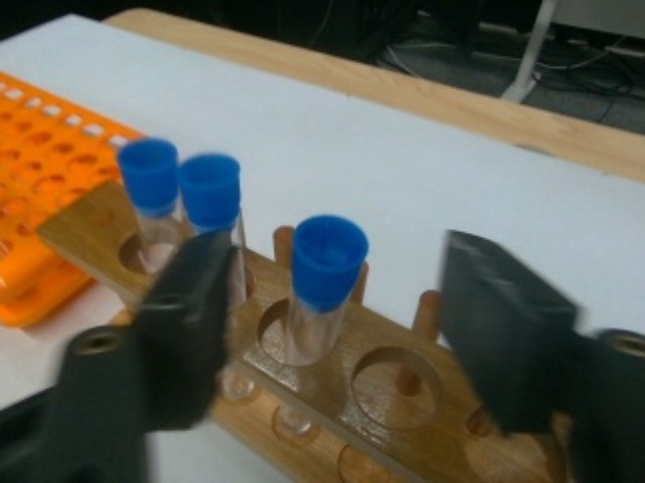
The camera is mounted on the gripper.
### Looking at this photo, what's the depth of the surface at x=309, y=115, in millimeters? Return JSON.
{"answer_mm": 359}

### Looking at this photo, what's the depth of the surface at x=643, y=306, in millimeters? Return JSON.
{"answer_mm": 234}

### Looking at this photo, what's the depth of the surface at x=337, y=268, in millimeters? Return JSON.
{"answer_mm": 89}

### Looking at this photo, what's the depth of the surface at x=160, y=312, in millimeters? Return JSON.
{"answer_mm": 66}

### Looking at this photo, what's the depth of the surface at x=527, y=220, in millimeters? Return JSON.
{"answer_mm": 277}

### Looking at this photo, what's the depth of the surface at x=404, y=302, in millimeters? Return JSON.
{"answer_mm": 235}

